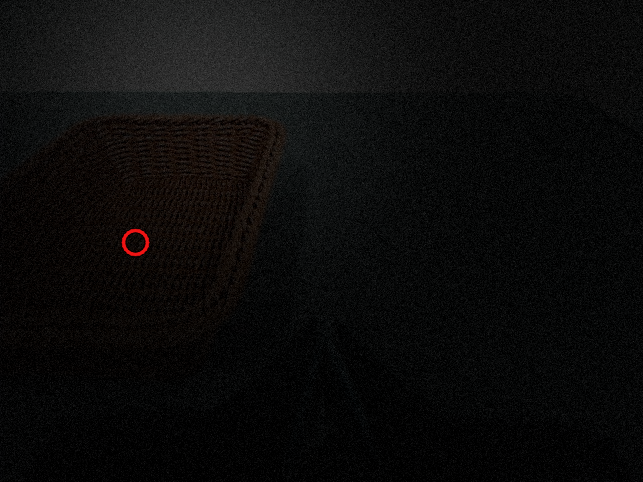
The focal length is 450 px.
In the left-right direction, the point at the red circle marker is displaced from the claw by 14.7 cm to the left.
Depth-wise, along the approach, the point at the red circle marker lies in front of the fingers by 20.8 cm.
